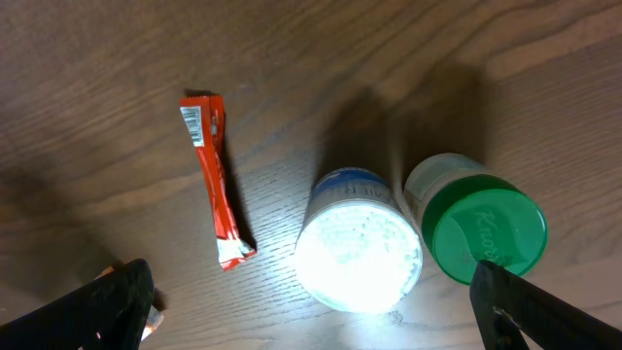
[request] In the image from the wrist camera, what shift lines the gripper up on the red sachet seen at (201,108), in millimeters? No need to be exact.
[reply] left: 85 and up: 15
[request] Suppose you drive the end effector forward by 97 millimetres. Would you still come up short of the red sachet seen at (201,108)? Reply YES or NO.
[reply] YES
